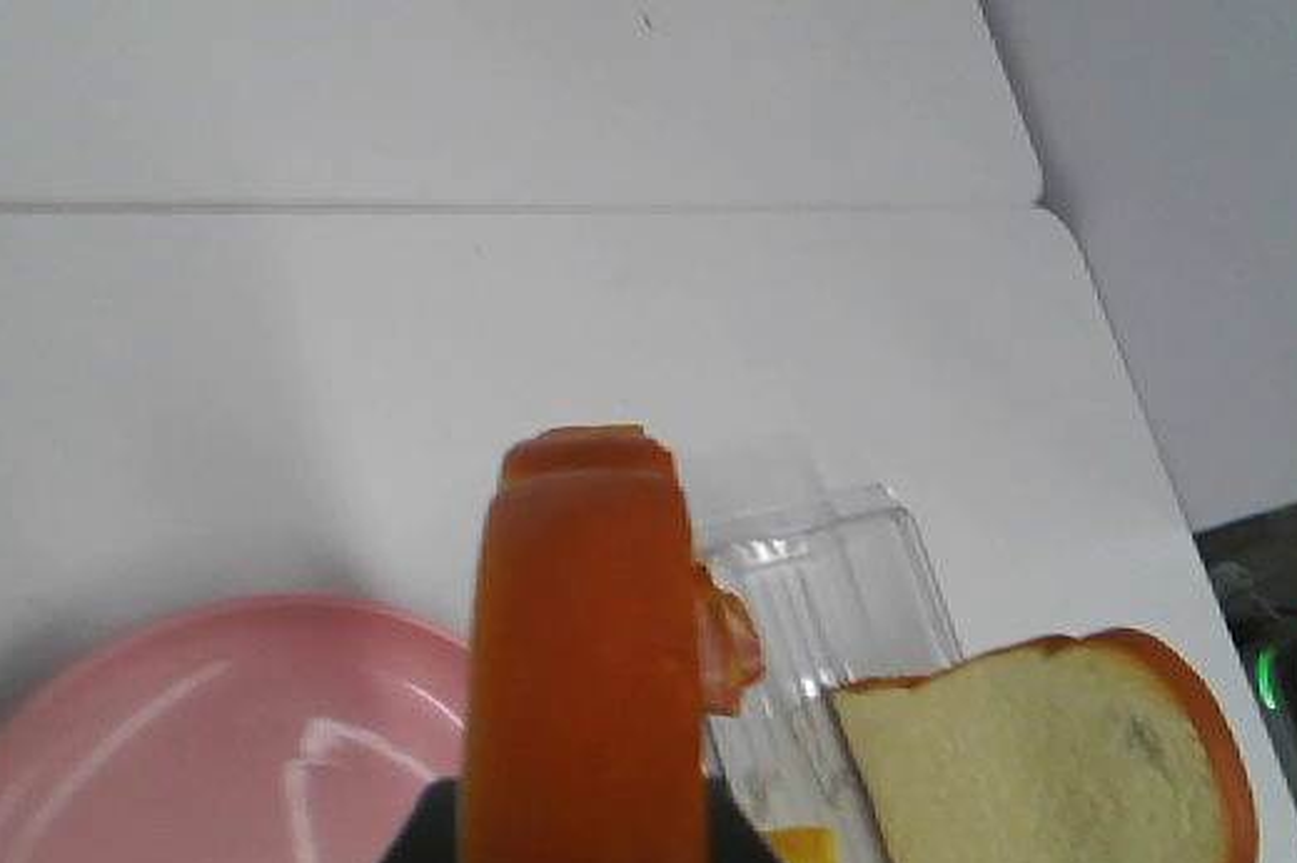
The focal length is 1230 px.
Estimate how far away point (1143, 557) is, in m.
0.655
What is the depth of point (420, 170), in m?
0.468
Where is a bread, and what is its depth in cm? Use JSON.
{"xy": [1056, 784], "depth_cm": 42.4}
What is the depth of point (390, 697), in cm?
37.6
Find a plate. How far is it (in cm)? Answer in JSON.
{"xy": [168, 824], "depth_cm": 33.5}
